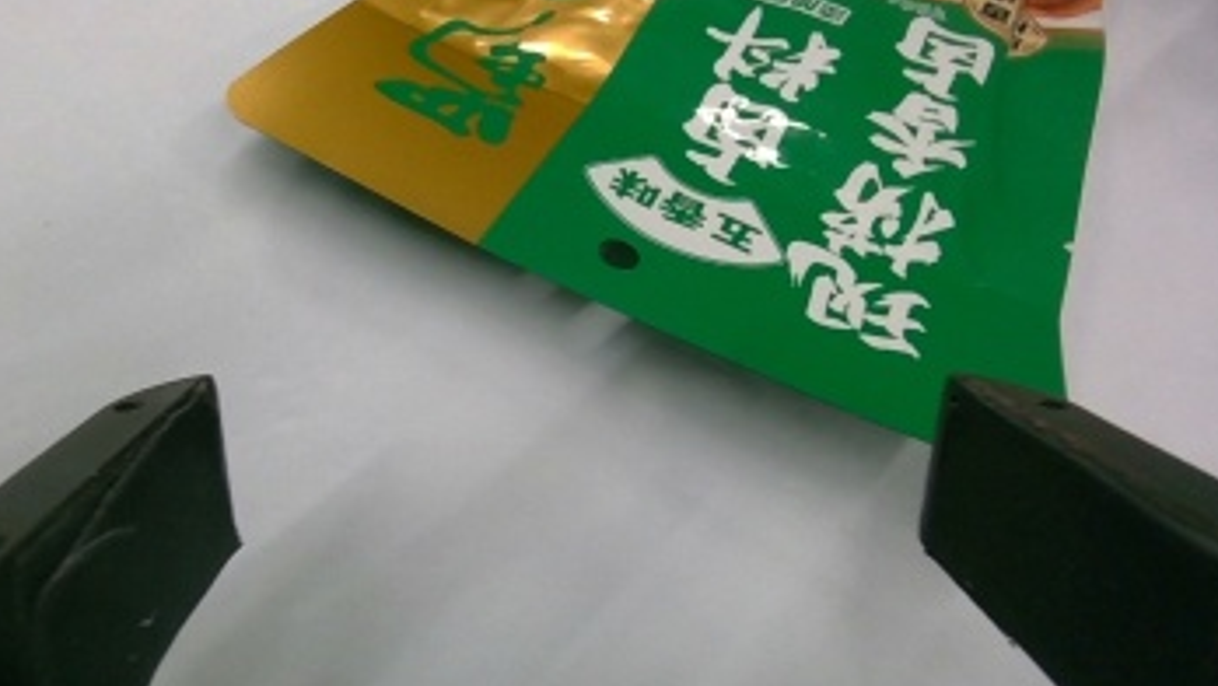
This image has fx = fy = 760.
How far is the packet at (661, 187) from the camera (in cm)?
16.5
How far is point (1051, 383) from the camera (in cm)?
13.5
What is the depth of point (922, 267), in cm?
15.2
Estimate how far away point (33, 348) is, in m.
0.138
